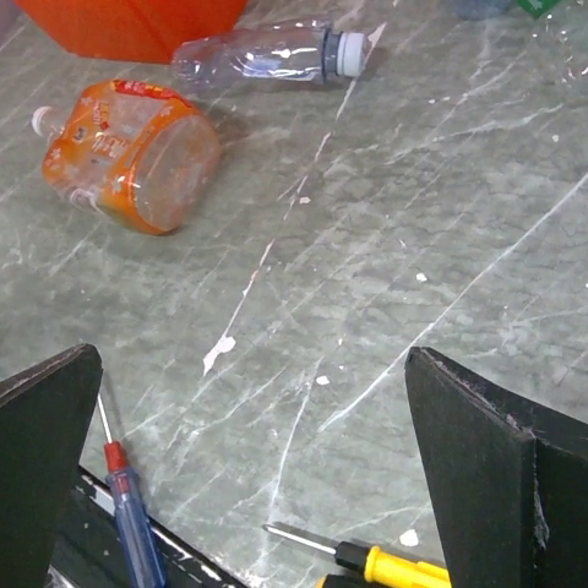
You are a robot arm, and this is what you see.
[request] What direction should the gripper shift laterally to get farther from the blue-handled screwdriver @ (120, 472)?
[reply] right
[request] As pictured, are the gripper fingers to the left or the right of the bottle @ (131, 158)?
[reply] right
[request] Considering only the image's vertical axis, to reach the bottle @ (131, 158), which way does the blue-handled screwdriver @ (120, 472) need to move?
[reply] up
